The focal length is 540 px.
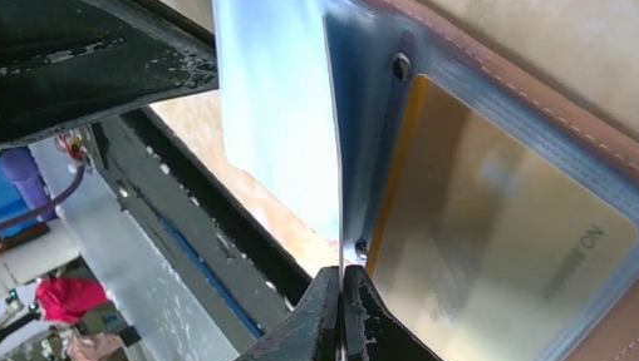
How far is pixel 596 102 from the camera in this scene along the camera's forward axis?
0.096 m

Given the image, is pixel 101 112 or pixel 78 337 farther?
pixel 78 337

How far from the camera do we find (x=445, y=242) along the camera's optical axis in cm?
14.3

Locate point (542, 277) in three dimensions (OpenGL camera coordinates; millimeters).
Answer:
(51, -22, -119)

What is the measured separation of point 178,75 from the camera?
0.627 feet

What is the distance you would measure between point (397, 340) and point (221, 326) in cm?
30.8

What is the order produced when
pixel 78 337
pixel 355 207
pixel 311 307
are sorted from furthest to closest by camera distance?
1. pixel 78 337
2. pixel 355 207
3. pixel 311 307

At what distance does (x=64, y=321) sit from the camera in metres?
2.793

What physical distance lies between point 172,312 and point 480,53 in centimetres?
45.1

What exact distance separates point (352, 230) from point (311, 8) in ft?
0.223

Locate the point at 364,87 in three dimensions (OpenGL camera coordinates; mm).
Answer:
(12, 24, -139)

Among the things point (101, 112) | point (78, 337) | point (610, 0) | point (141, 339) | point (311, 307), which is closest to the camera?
point (610, 0)

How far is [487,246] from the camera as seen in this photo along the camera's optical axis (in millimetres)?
130

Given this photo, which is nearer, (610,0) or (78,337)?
(610,0)

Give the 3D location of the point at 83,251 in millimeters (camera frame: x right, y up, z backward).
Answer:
(-371, -113, -878)

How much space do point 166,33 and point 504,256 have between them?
12.6 centimetres

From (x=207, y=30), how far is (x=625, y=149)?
159 millimetres

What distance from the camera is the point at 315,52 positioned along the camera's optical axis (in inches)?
5.73

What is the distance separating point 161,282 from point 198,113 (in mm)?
272

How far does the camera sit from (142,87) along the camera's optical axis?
191 millimetres

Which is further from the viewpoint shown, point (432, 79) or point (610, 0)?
point (432, 79)

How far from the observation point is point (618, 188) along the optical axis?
9.6cm

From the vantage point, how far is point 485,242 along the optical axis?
0.427 feet
